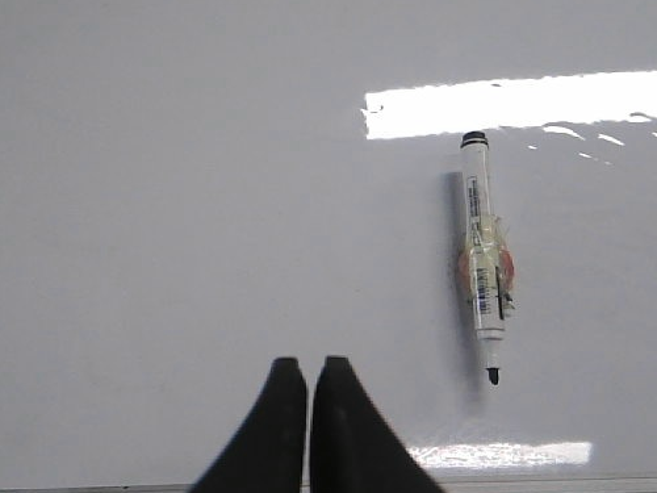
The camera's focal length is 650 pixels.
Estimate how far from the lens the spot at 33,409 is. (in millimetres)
approximately 329 millimetres
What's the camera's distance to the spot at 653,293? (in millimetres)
approximately 361 millimetres
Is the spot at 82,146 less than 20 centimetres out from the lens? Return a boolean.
false
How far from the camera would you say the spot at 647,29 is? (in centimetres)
approximately 41.8 centimetres
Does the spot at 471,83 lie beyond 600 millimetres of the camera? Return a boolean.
false
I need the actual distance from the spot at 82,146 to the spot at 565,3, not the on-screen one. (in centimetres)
approximately 32.0 centimetres
